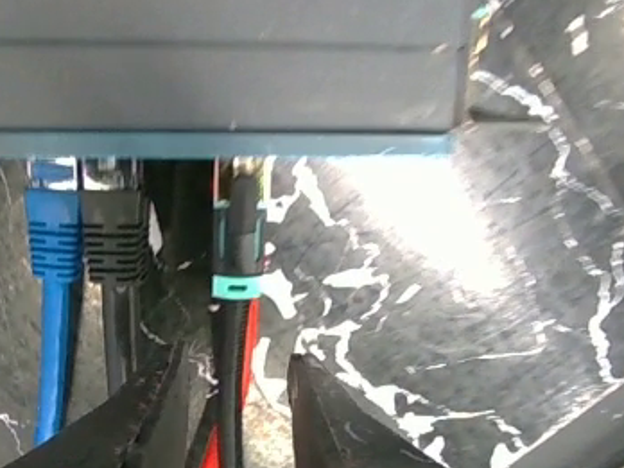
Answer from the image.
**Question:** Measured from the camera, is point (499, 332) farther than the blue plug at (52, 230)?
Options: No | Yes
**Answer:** Yes

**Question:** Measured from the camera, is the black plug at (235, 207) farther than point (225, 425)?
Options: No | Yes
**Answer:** No

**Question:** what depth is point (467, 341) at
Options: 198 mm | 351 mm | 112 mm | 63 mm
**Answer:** 198 mm

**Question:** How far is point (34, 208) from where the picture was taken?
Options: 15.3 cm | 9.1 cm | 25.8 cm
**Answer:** 15.3 cm

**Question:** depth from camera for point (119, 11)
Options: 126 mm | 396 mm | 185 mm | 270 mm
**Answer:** 126 mm

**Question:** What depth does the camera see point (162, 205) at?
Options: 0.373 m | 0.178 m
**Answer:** 0.178 m

